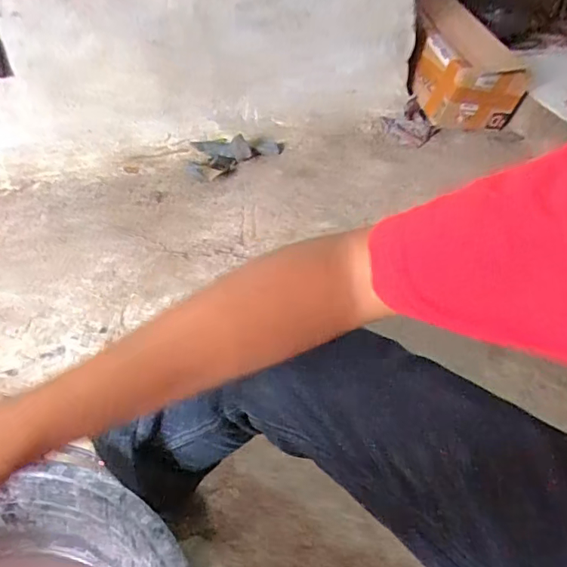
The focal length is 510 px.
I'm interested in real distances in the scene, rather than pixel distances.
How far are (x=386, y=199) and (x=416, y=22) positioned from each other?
76.7 centimetres

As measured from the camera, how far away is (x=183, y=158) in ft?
4.83

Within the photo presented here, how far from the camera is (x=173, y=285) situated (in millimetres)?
1065

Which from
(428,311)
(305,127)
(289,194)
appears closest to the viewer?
(428,311)

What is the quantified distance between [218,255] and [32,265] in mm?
437

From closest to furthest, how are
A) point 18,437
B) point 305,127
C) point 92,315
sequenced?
point 18,437 < point 92,315 < point 305,127

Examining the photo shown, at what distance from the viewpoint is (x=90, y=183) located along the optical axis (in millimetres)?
1435

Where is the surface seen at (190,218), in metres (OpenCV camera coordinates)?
(-0.232, -0.162, 1.275)

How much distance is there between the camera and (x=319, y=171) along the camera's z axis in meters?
1.40

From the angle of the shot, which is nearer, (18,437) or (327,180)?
(18,437)

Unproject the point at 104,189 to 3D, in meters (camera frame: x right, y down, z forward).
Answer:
(-0.497, -0.262, 1.413)

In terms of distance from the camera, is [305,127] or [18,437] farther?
[305,127]

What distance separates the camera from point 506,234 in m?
0.28

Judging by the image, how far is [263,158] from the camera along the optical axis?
4.842 ft

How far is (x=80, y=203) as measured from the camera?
1370mm

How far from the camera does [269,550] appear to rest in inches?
26.90

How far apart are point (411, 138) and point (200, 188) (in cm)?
70.2

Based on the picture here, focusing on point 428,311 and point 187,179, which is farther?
point 187,179

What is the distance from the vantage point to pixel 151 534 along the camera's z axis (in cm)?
51.9

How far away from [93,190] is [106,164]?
110 mm

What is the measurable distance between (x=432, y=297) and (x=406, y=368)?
0.353 ft

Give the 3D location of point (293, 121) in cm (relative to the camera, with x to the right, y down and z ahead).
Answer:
(2.8, -48.2, 154.4)

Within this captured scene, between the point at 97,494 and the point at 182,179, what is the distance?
99.5 cm
